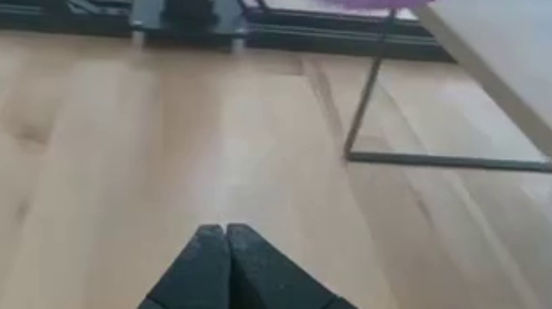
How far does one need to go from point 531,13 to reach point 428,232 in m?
0.154

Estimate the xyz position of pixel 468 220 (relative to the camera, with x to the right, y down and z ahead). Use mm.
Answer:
(135, 48, 439)

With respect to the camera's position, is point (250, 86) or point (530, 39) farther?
point (250, 86)

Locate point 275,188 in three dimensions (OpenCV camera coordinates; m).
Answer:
(-0.003, 0.025, 0.427)

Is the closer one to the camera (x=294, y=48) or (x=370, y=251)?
(x=370, y=251)

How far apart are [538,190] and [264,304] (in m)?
0.460

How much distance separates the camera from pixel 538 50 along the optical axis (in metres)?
0.322

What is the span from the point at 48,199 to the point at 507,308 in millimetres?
298

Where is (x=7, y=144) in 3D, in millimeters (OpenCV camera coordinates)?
(-203, -8, 408)

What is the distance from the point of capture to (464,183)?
477 mm

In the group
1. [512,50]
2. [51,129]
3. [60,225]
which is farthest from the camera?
[51,129]

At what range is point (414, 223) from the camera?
42.3 centimetres

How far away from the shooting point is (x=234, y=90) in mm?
534

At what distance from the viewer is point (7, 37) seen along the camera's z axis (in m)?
0.546

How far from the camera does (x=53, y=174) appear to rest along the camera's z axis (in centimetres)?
39.0

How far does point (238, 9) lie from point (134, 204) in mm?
316

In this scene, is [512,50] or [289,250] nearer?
[512,50]

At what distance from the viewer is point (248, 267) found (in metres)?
0.086

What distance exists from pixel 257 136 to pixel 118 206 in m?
0.144

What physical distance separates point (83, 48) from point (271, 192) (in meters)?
0.263

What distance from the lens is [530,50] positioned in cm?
32.1

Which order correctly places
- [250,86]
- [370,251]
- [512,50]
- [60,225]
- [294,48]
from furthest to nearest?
[294,48] > [250,86] > [370,251] > [60,225] > [512,50]

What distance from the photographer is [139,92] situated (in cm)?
50.2
